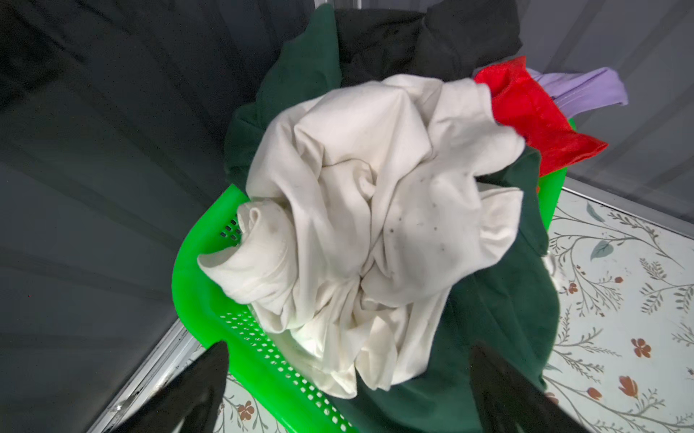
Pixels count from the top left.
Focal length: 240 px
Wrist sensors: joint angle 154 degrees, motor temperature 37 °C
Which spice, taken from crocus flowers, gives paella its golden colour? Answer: Saffron
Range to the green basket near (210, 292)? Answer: 21.0 centimeters
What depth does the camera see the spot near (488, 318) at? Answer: 14.9 centimeters
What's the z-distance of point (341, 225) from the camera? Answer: 17.7 centimeters
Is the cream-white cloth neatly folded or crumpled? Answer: Crumpled
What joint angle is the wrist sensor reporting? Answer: The reported joint angle is 154 degrees.
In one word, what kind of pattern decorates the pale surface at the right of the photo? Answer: Floral
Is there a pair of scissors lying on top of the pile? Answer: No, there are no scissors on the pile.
